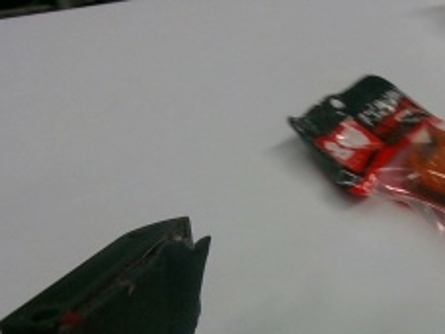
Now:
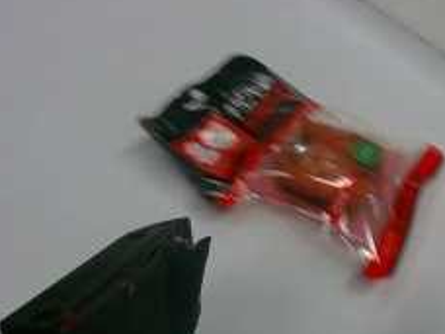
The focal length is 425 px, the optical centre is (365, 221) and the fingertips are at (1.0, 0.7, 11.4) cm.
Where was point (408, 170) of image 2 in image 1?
out of view
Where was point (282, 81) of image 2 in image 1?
[408, 97]
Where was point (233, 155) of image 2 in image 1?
[365, 153]
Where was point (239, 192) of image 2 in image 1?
[370, 184]
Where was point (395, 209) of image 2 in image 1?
out of view
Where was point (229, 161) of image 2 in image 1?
[361, 158]
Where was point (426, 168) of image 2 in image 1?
out of view
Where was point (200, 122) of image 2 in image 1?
[337, 125]
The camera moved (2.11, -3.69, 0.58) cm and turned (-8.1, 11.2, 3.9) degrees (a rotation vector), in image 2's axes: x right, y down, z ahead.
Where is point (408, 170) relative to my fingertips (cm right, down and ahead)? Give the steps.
Match in image 1: out of view, so can't triangulate
Depth ≈ 25.3 cm
Right of the camera = (x - centre x) × depth / focal length = (408 - 365) × 25.3 / 425 = 2.6 cm
Down from the camera = (y - centre y) × depth / focal length = (170 - 221) × 25.3 / 425 = -3.0 cm
From the fingertips = (right, down, depth) - fingertips = (2.6, -3.0, 25.3) - (1.0, 0.7, 11.4) = (1.6, -3.7, 13.9) cm
Would the fingertips close on that exact spot? no
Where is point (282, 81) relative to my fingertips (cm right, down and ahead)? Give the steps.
Match in image 1: (408, 97)
Lens distortion: small
Without the rotation = (408, 97) rotated by (8.1, -11.2, -3.9) degrees = (313, 28)
Shift in y = 28 - 81 = -53 px
Pixels from centre = 28 - 221 = -193 px
Depth = (focal length × move down - pixels from centre × move ahead) / shift = (425 × (-3.69) - (-193) × 0.58) / (-53) = (-1568.25 - (-111.94)) / (-53) = -1456.31 / (-53) = 27.5 cm
Right of the camera = (x - centre x) × depth / focal length = (282 - 365) × 27.5 / 425 = -5.4 cm
Down from the camera = (y - centre y) × depth / focal length = (81 - 221) × 27.5 / 425 = -9.1 cm
From the fingertips = (right, down, depth) - fingertips = (-5.4, -9.1, 27.5) - (1.0, 0.7, 11.4) = (-6.4, -9.8, 16.1) cm
Would the fingertips close on that exact spot? no
